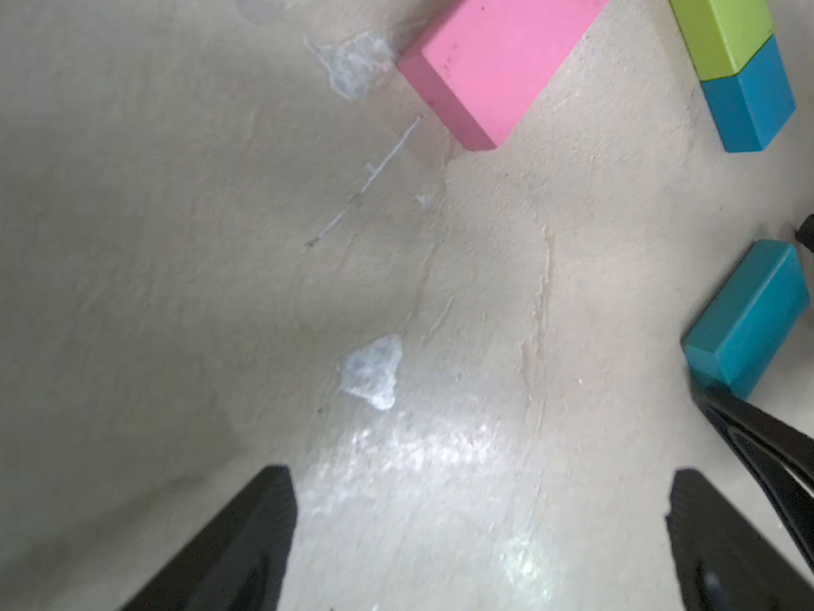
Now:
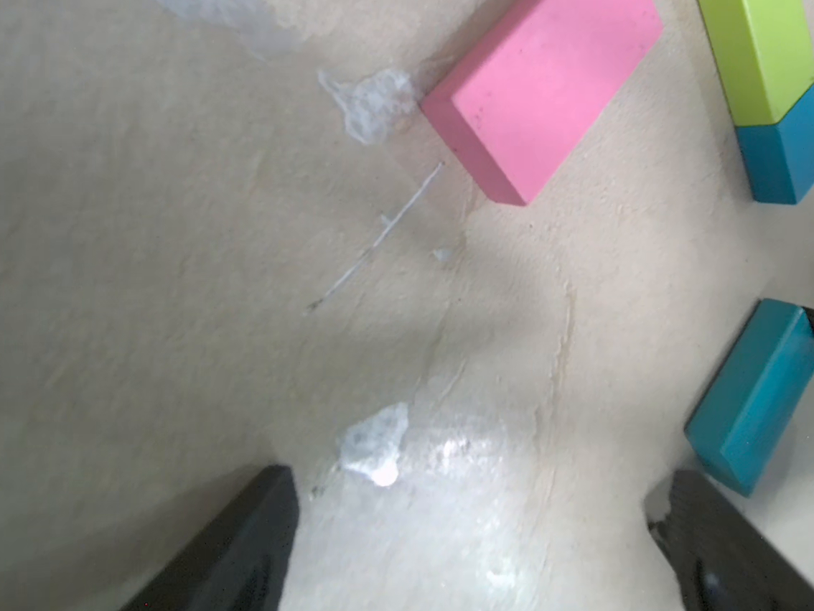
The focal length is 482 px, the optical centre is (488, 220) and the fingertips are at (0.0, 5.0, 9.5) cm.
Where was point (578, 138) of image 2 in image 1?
[542, 88]
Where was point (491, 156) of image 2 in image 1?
[461, 103]
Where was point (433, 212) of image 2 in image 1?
[415, 160]
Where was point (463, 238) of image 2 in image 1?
[443, 185]
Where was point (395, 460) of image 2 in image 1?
[392, 387]
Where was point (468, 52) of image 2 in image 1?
[437, 16]
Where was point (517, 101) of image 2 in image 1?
[482, 53]
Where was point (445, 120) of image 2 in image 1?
[418, 73]
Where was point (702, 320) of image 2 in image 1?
[681, 265]
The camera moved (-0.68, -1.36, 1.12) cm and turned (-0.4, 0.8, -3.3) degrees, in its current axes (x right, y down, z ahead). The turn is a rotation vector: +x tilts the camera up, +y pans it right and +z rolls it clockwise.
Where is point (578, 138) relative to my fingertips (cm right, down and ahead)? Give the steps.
Same point in image 1: (542, 88)
Lens distortion: small
Without the rotation = (542, 88) rotated by (0.4, -0.8, 3.3) degrees = (543, 88)
Disparity in y = 88 − 138 = -50 px
Pixels from centre = 88 − 220 = -132 px
Depth = (focal length × move down − pixels from centre × move ahead) / disparity = (482 × (-1.36) − (-132) × 1.12) / (-50) = (-655.52 − (-147.84)) / (-50) = -507.68 / (-50) = 10.2 cm
Right of the camera = (x − centre x) × depth / focal length = (578 − 488) × 10.2 / 482 = 1.9 cm
Down from the camera = (y − centre y) × depth / focal length = (138 − 220) × 10.2 / 482 = -1.7 cm
From the fingertips = (right, down, depth) − fingertips = (1.9, -1.7, 10.2) − (0.0, 5.0, 9.5) = (1.9, -6.7, 0.7) cm
Would the fingertips close on that exact spot? no
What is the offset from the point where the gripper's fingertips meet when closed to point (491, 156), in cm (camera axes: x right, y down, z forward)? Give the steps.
Same point in image 1: (461, 103)
Lens distortion: small, but non-square pixels can throw off triangulation
Depth ≈ 9.6 cm
Right of the camera = (x − centre x) × depth / focal length = (491 − 488) × 9.6 / 482 = 0.1 cm
Down from the camera = (y − centre y) × depth / focal length = (156 − 220) × 9.6 / 482 = -1.3 cm
From the fingertips = (right, down, depth) − fingertips = (0.1, -1.3, 9.6) − (0.0, 5.0, 9.5) = (0.1, -6.3, 0.1) cm
Would the fingertips close on that exact spot? no
